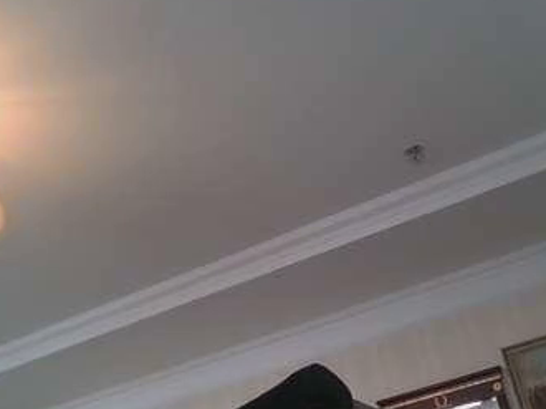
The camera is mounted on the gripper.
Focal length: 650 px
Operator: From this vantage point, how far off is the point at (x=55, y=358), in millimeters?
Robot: About 3808 millimeters from the camera.
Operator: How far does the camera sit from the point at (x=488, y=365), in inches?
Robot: Its depth is about 138.7 inches.
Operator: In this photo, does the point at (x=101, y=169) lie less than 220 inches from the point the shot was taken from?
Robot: yes
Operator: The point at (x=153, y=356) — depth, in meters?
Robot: About 4.087 meters.
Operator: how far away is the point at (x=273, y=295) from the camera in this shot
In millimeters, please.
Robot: Estimated at 3543 millimeters.
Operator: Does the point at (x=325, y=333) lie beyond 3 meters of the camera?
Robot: yes
